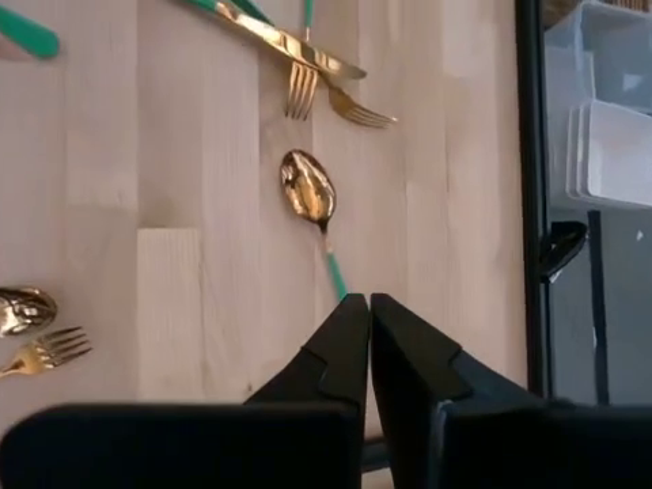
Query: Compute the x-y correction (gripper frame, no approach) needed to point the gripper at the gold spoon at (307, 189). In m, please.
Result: 0.028 m to the left; 0.033 m down.
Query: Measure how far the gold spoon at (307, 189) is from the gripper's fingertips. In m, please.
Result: Roughly 0.271 m.
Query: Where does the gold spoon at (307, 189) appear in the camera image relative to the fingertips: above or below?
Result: Above.
